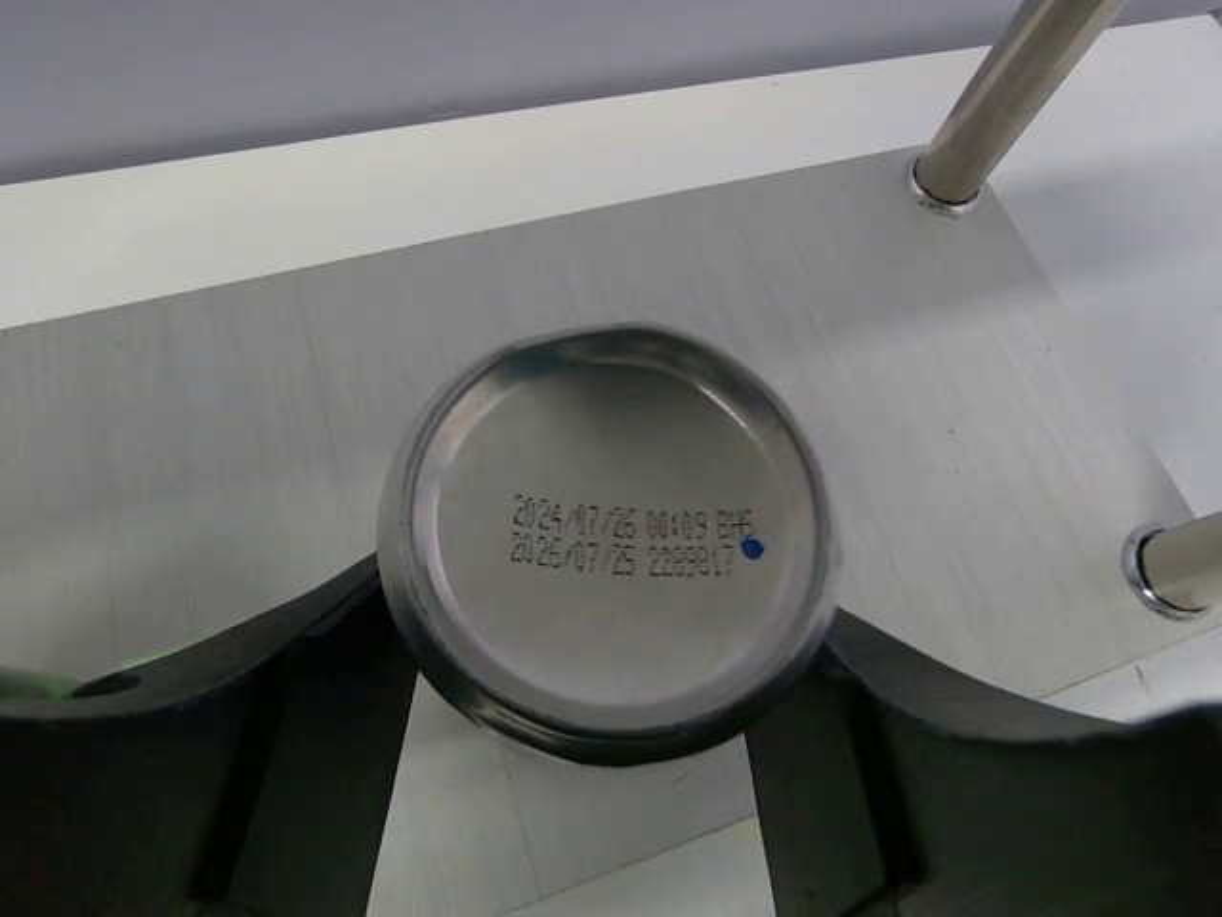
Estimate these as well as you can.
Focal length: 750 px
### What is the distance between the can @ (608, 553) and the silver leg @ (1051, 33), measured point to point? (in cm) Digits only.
23.1

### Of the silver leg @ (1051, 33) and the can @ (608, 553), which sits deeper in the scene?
silver leg

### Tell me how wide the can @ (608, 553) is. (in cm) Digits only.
5.0

